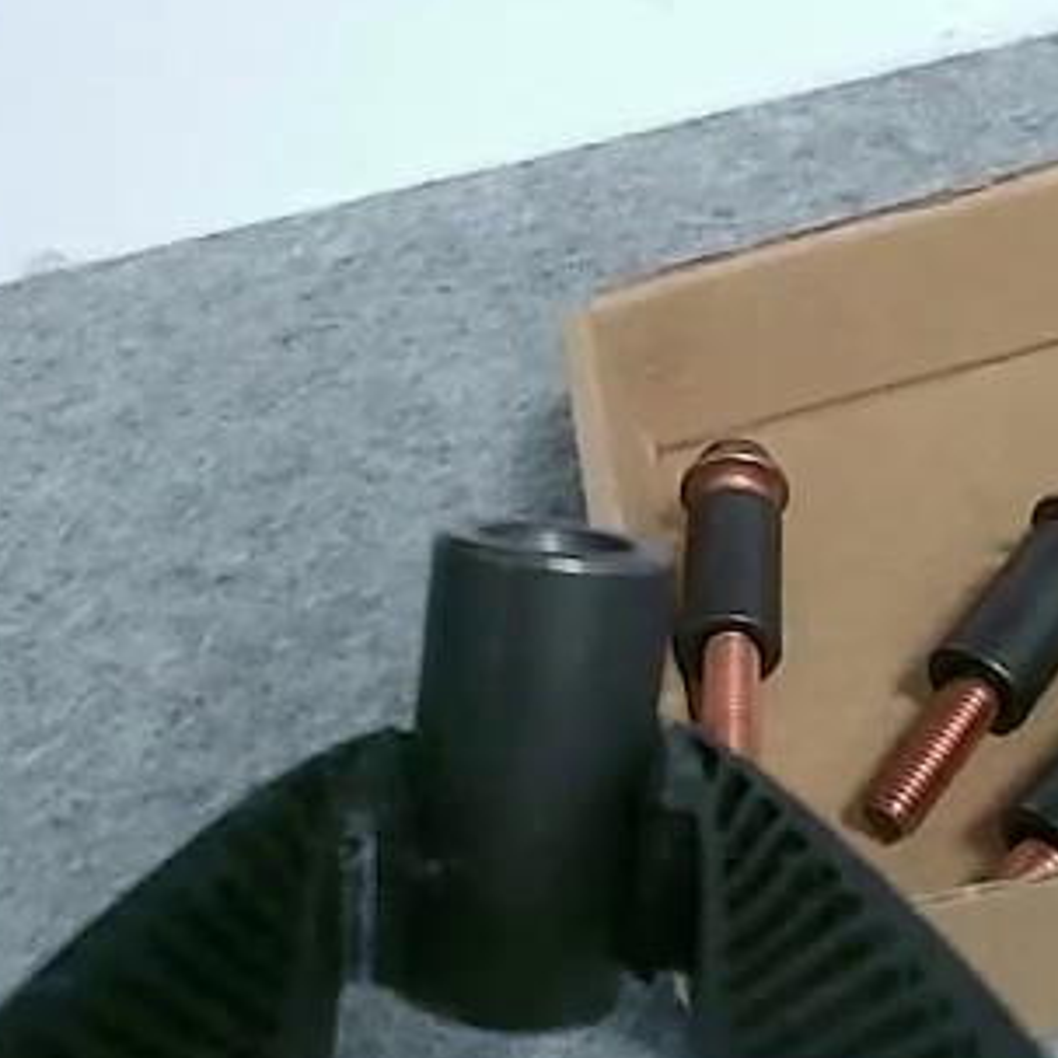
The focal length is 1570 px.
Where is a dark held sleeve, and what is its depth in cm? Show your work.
Position in the image: (532, 762)
Edge pixels: (407, 757), (652, 793)
Apparent span = √((652 − 407)² + (793 − 757)²) = 248 px
Physical span ≈ 2.0 cm
Depth = focal length × physical span / apparent span = 1570 × 2.0 / 248 = 12.7 cm
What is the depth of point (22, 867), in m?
0.28
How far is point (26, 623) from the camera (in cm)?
33.9
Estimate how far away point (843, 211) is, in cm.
39.0
